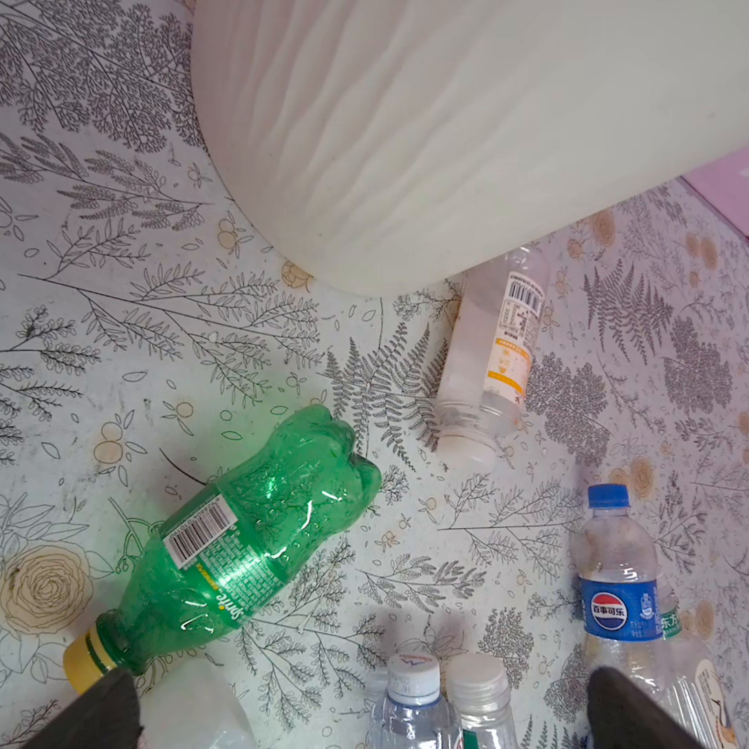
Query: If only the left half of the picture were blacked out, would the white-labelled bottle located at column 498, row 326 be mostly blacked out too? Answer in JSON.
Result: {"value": "no"}
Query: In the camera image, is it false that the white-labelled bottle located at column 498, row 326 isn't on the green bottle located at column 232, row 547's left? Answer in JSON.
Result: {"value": "no"}
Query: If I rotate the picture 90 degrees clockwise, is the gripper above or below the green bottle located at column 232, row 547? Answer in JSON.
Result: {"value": "below"}
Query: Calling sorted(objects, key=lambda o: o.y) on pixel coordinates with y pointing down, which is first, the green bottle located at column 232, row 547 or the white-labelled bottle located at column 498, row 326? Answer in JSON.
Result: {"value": "the white-labelled bottle"}
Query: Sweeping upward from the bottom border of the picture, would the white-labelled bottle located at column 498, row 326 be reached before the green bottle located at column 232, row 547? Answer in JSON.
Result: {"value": "no"}
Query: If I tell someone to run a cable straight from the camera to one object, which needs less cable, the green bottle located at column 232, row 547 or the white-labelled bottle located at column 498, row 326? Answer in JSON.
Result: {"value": "the green bottle"}
